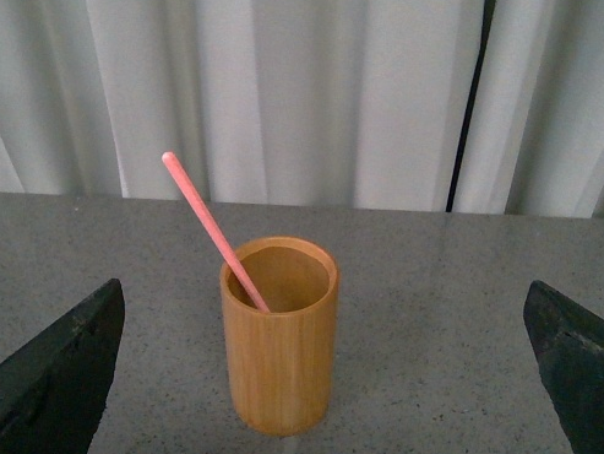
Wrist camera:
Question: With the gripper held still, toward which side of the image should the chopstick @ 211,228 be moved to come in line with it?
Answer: right

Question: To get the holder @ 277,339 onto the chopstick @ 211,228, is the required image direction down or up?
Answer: up

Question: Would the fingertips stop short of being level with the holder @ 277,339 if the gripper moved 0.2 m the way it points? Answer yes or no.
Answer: no

